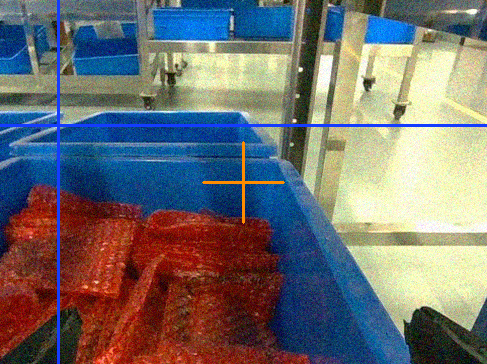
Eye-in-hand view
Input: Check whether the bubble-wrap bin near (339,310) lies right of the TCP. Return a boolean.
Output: true
